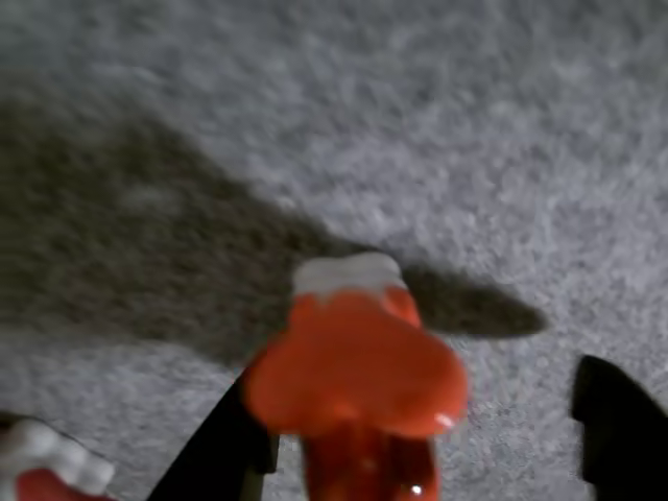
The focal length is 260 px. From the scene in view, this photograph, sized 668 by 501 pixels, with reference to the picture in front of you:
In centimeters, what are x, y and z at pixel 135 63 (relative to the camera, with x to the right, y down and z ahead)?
(-5.1, -5.0, 6.7)

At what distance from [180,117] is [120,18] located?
0.025m

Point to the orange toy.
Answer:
(355, 381)

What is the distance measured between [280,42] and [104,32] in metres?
0.045

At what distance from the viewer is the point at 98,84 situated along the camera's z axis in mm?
69

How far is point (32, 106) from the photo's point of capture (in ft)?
0.231

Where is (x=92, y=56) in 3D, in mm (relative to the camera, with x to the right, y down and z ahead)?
(-62, -51, 66)

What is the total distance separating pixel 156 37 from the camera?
0.065 m

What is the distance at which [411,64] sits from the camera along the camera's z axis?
68 millimetres

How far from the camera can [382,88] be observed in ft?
0.230

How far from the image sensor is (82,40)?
6.4cm

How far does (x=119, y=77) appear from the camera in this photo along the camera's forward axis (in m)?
0.068

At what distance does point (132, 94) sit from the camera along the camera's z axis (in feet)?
0.230
